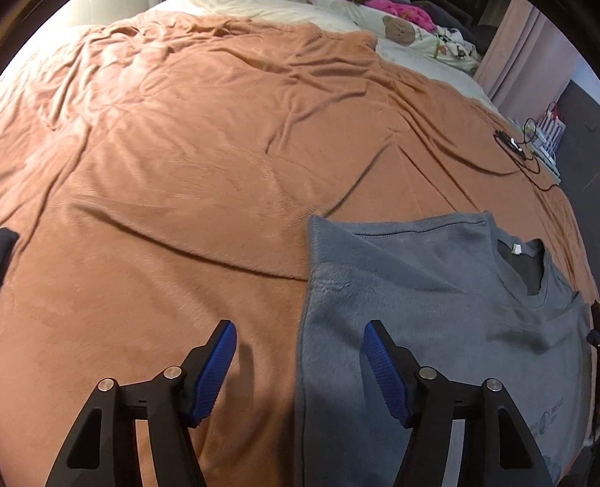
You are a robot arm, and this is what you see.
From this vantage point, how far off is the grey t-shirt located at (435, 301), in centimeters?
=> 16.4 cm
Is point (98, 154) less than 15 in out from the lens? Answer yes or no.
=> yes
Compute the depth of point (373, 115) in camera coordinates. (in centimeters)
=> 31.1 cm
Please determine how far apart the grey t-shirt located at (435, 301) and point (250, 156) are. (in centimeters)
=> 20.4 cm
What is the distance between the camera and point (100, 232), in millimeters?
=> 145 mm
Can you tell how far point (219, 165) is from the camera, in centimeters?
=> 20.6 cm
